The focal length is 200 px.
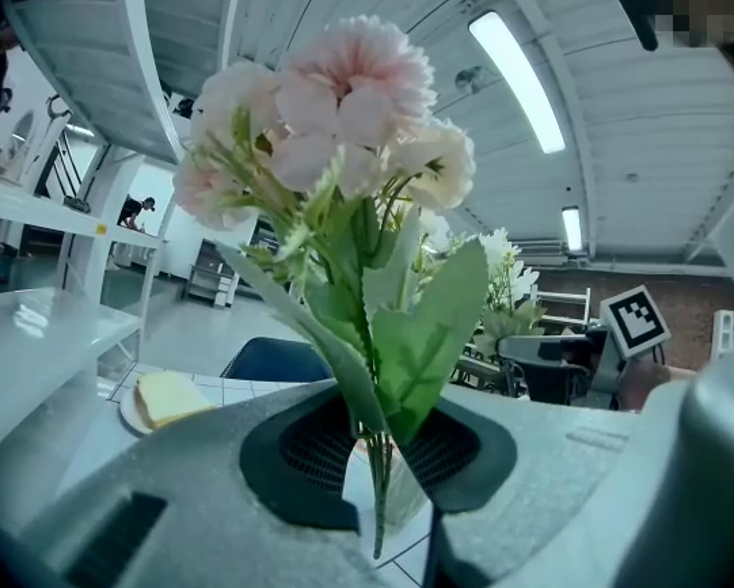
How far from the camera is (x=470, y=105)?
1297mm

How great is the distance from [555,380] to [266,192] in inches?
12.51

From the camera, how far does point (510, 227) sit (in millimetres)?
3159

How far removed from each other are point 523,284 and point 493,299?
0.054 meters

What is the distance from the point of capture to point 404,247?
8.5 cm

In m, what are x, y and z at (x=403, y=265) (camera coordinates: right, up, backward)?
(0.016, 0.012, -0.085)

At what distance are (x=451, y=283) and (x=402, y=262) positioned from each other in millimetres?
26

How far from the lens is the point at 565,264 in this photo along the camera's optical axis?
3.102 meters

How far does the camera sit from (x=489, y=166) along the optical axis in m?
1.987

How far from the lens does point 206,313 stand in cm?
361.5

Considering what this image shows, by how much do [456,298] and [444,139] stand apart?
3.05 inches

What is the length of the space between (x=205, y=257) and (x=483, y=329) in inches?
194.78

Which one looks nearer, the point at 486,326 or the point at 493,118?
the point at 486,326

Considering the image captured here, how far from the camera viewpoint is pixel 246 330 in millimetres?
3662

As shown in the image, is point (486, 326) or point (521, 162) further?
point (521, 162)

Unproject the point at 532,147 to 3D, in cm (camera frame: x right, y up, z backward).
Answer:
(172.7, 150.1, -145.0)

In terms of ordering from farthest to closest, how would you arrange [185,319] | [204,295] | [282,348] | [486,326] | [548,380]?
[204,295] → [185,319] → [282,348] → [486,326] → [548,380]

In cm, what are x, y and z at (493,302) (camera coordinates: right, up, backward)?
(19.4, -1.5, -28.5)

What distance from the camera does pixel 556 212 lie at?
2246 mm

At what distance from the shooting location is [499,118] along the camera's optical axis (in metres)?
1.311

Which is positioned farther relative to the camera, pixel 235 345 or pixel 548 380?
pixel 235 345

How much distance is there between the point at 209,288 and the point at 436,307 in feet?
16.343

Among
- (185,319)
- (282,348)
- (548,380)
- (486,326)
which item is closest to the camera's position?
(548,380)
